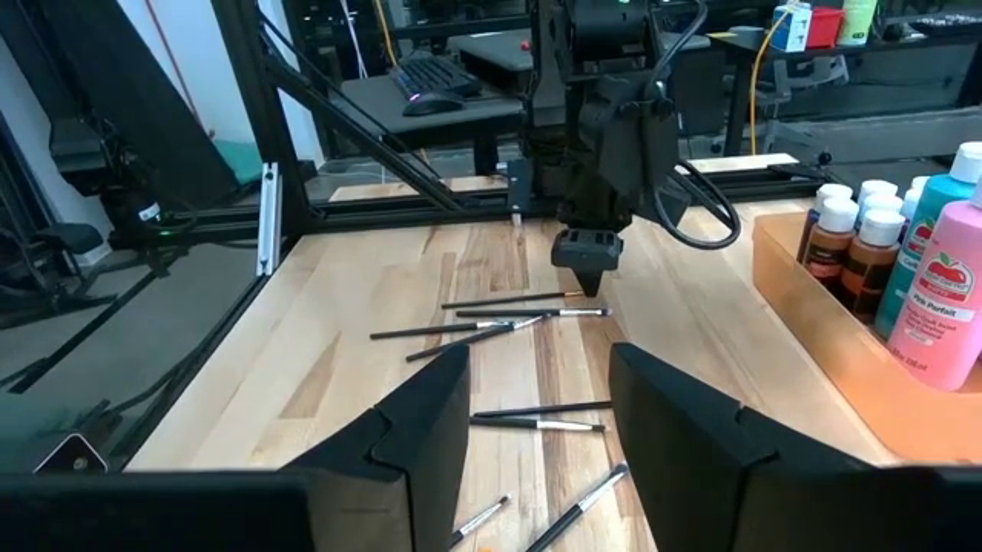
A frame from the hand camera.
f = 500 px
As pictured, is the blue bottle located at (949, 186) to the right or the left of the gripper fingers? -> right
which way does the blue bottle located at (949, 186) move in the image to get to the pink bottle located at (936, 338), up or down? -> down
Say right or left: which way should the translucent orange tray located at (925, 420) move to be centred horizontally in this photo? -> left
